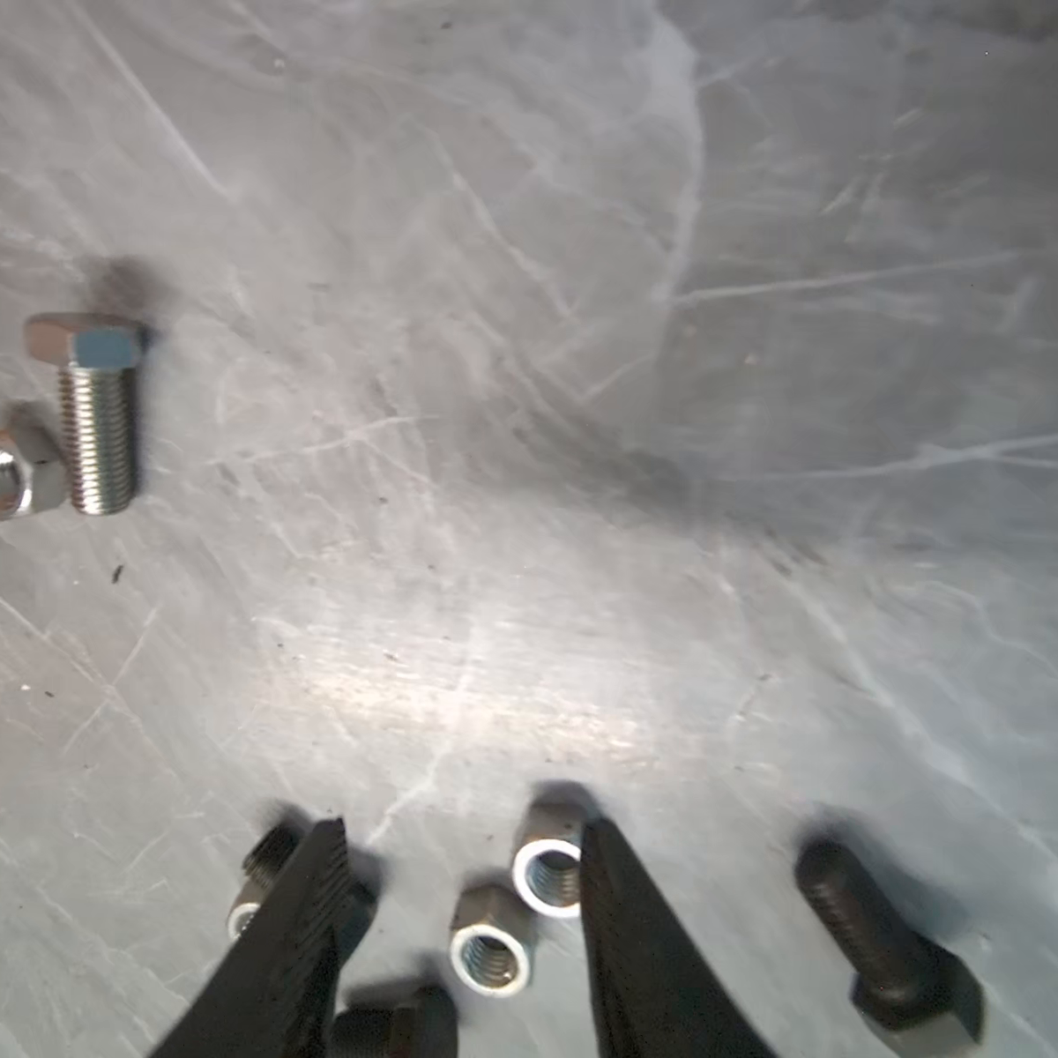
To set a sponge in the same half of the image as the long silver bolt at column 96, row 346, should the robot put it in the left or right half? left
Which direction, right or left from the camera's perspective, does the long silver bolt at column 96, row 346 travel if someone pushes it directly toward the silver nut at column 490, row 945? right
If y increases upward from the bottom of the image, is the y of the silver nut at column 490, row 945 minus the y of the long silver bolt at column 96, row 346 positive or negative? negative
